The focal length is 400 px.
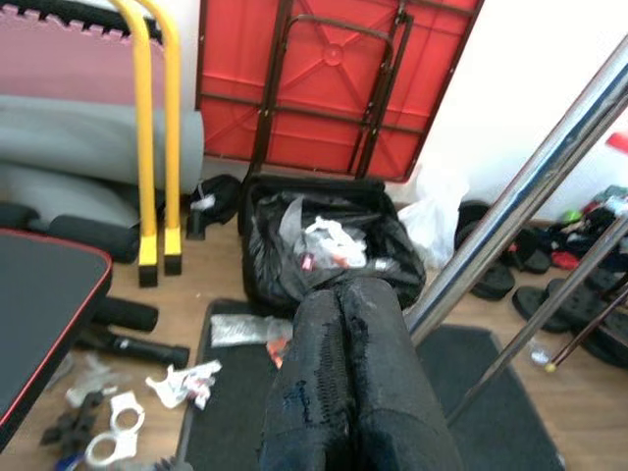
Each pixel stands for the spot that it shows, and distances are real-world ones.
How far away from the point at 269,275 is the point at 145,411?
1.296ft

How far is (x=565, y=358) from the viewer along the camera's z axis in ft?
4.283

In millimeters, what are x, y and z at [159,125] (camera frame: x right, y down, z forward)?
(-448, -298, 1110)

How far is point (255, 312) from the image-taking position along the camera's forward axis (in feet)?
3.659

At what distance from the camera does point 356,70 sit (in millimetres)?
1325

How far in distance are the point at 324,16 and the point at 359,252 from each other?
72.9 centimetres

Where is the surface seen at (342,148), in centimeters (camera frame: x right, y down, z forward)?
(8.6, -30.8, 147.6)

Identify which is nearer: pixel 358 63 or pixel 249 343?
pixel 249 343

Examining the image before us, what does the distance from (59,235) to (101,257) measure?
0.301ft

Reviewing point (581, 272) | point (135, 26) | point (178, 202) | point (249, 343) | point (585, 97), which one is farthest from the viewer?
point (178, 202)

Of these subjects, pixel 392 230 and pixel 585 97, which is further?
pixel 392 230

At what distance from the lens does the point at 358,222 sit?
3.992 feet

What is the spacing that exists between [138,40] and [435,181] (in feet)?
3.643

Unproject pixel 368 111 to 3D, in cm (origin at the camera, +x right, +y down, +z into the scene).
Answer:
(17.2, -42.6, 140.8)

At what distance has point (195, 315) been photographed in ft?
3.559

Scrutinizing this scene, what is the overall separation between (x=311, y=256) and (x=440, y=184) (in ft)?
2.247

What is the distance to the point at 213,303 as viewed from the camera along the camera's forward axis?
113.0 centimetres

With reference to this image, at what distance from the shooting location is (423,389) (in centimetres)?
6.7

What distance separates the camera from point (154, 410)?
85.2 centimetres

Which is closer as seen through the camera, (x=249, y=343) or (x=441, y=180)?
(x=249, y=343)

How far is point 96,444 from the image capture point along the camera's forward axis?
2.525 ft

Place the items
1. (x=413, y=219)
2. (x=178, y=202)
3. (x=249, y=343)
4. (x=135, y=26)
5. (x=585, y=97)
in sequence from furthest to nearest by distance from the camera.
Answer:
(x=413, y=219) > (x=178, y=202) > (x=249, y=343) > (x=135, y=26) > (x=585, y=97)

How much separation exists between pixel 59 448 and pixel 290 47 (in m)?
1.182
